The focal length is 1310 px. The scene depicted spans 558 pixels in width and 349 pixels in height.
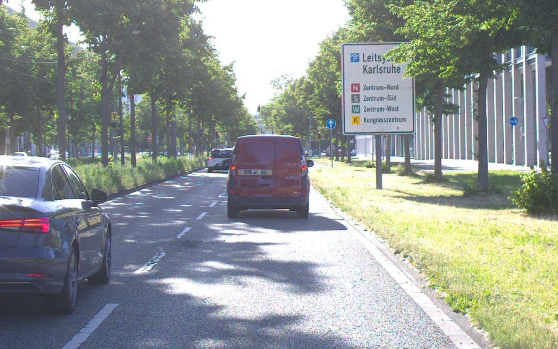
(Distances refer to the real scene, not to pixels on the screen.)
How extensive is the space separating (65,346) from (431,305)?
3961mm

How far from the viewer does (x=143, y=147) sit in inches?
2270

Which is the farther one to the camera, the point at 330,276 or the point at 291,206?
the point at 291,206

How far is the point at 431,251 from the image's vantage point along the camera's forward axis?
16.6 metres

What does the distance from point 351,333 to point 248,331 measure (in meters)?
0.84

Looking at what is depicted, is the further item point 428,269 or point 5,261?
point 428,269

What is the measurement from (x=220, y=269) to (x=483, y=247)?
12.5 ft

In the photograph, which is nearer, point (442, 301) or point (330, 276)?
point (442, 301)

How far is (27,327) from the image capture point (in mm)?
10722

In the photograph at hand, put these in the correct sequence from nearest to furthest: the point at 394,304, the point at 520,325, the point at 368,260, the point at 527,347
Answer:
1. the point at 527,347
2. the point at 520,325
3. the point at 394,304
4. the point at 368,260

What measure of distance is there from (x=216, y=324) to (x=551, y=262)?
598cm

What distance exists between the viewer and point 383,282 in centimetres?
1438

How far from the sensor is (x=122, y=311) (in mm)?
11804

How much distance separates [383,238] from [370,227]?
3.04 m

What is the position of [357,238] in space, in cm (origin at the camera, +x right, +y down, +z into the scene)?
(125, 101, 2084)

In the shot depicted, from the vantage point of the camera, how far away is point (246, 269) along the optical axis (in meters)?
15.7

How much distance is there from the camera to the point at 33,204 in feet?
34.7

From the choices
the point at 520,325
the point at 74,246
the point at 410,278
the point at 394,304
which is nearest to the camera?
the point at 520,325

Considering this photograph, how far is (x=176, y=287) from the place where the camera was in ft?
45.2

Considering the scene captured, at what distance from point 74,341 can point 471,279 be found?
4.61m

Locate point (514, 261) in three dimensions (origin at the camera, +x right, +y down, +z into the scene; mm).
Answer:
(2799, 1029, 15563)

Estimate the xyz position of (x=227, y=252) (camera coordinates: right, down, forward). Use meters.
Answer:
(-0.72, 1.08, 18.20)

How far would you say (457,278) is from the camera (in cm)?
1347
